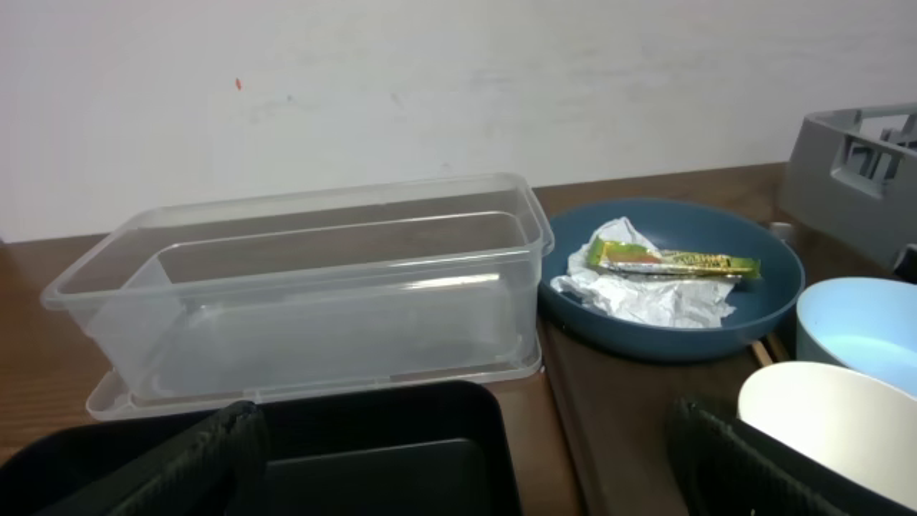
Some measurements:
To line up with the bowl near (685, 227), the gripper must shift right.
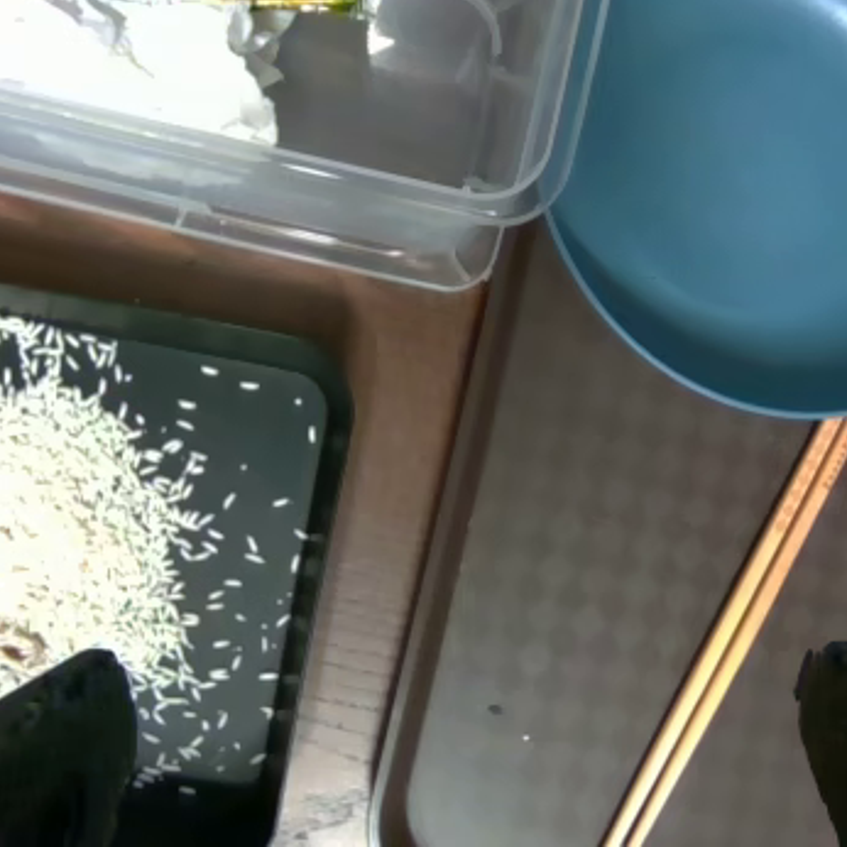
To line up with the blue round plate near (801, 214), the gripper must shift right.
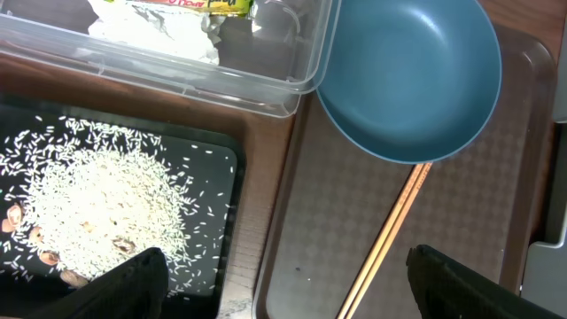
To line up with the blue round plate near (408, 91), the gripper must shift right.
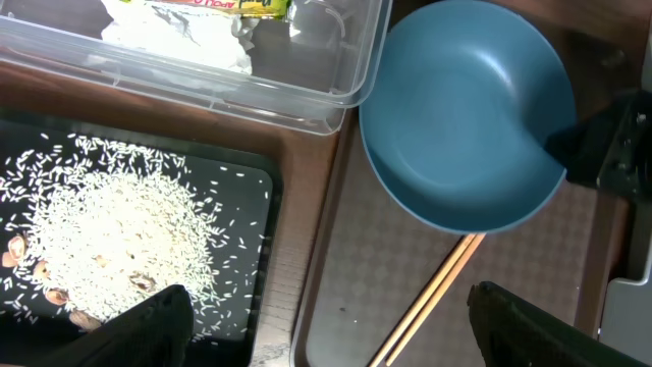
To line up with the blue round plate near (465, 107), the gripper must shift right.
